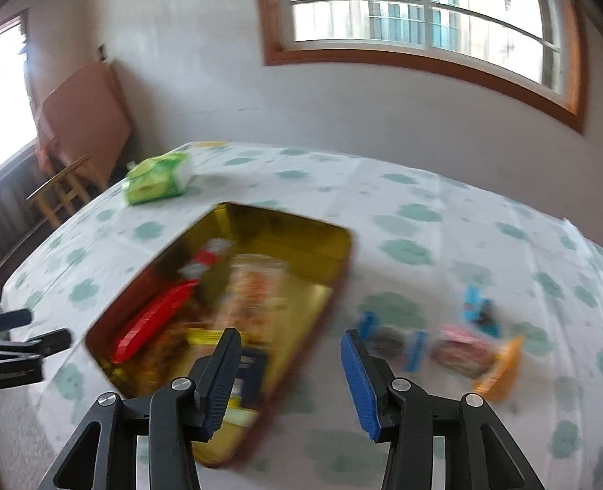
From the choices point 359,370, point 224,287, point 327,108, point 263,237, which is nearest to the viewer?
point 359,370

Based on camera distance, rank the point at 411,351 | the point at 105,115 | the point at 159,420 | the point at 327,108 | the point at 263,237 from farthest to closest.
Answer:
1. the point at 105,115
2. the point at 327,108
3. the point at 263,237
4. the point at 411,351
5. the point at 159,420

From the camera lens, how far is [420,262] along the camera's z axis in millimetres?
284

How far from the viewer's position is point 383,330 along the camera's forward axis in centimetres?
20.2

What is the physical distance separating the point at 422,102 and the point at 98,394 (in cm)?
125.4

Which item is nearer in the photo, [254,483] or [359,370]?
[359,370]

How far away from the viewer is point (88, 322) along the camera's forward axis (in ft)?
0.752

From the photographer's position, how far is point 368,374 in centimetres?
7.8

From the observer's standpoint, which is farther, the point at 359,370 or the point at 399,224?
the point at 399,224

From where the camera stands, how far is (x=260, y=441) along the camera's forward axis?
0.149m

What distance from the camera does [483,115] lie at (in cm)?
76.7

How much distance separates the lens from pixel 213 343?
17.6 centimetres

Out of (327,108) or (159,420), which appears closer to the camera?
(159,420)

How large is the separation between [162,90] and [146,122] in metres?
0.405

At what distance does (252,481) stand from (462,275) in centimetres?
29.7

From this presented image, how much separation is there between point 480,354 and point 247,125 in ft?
4.865

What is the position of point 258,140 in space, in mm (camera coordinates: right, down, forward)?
(-240, -600, 1374)

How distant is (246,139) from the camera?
4.619ft

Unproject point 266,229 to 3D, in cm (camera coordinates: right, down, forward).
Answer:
(-4.1, -1.9, 30.7)

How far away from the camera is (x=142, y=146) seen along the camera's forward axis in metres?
1.887

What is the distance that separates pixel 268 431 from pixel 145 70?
224.0 centimetres

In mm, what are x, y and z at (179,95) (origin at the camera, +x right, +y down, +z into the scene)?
(-803, -1040, 1410)

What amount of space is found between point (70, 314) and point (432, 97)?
126.8cm
